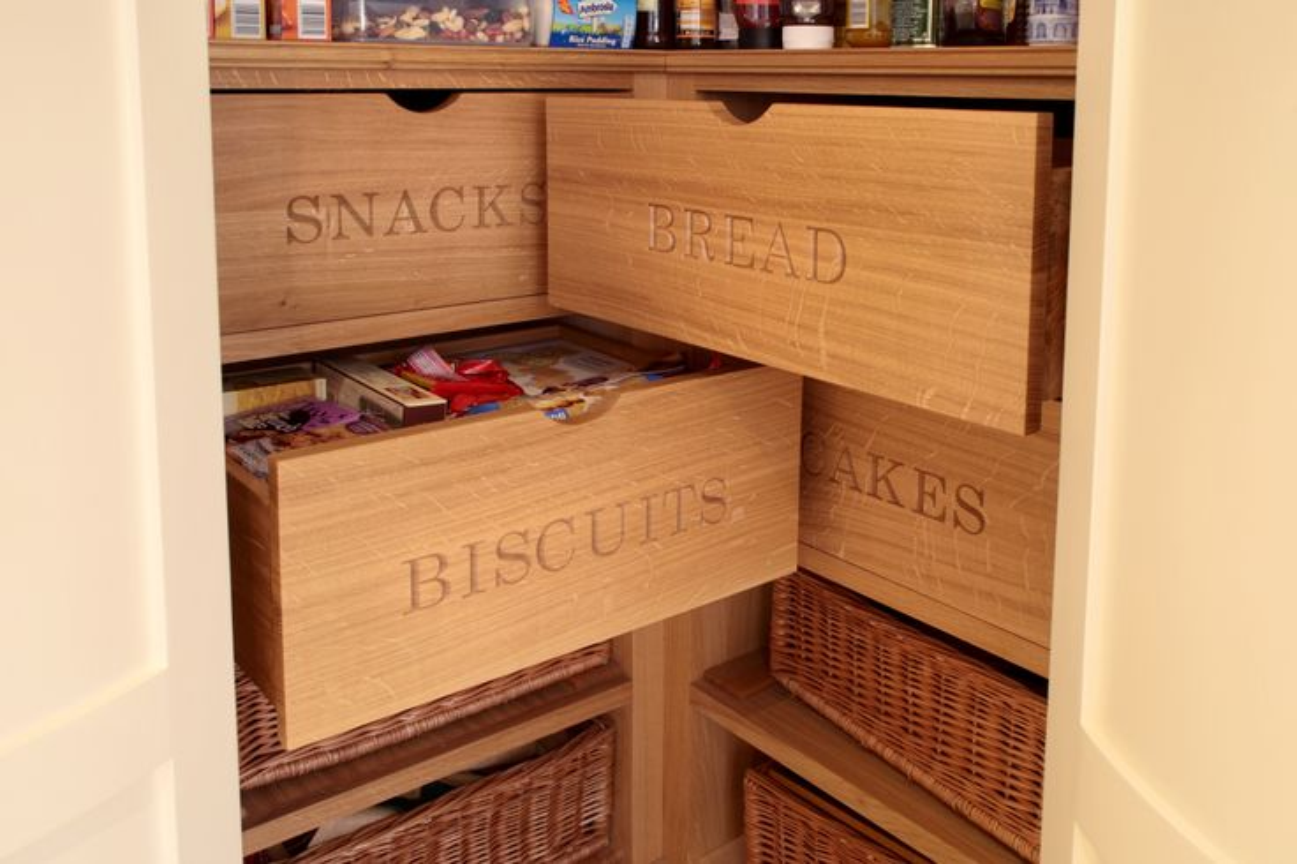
- In this picture, how far from the camera is the wicker basket at <383, 730>? (Unit: m) Leave out the unit.
= 1.81
